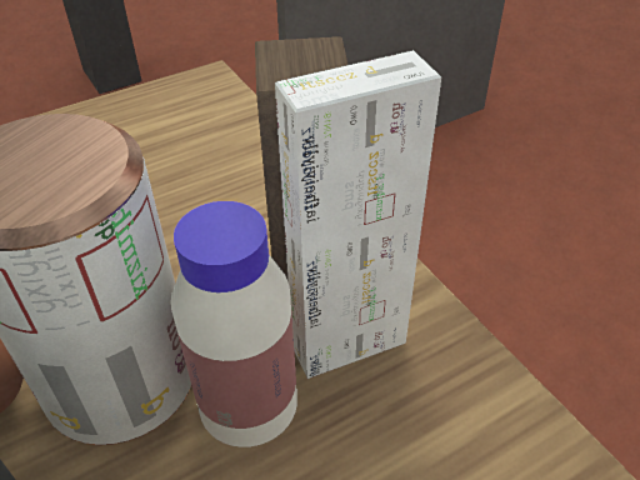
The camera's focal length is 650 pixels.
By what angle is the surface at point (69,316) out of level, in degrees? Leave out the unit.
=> 90
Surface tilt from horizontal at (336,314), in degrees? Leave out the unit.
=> 90
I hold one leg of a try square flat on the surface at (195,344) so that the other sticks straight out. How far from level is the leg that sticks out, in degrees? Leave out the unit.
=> 0
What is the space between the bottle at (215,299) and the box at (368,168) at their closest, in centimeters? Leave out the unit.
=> 0.7
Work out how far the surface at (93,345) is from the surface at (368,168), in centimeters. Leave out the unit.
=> 11.1
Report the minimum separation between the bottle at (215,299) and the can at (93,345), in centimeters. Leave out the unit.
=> 0.4
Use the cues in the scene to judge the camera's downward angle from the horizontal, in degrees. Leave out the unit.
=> 45
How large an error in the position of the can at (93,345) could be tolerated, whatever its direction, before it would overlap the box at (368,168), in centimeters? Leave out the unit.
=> 4.5
